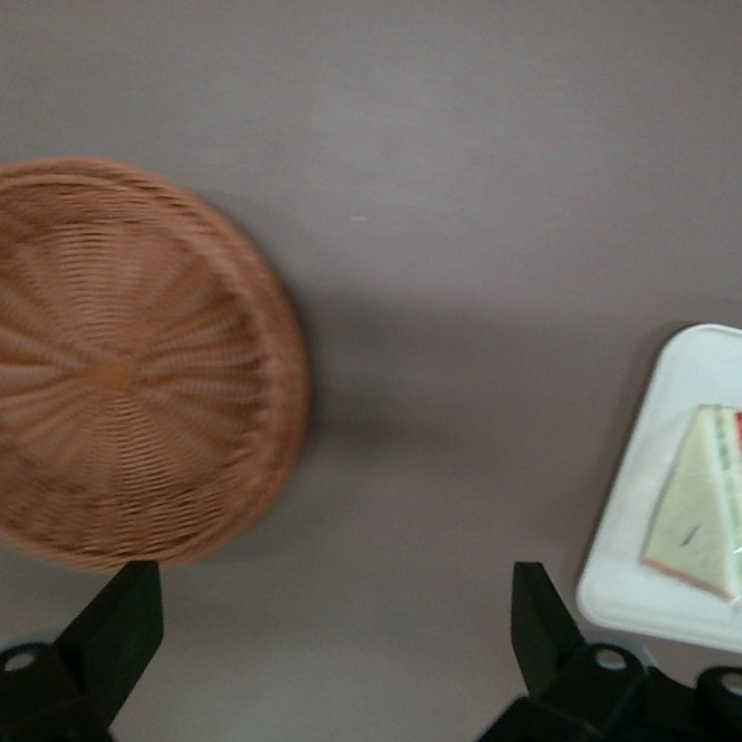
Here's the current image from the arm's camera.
[INFO] forward distance from the fingertips along the approach axis to the basket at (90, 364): 29cm
[INFO] distance from fingertips to the sandwich: 36cm
[INFO] the basket left-right offset relative to the gripper: left 21cm
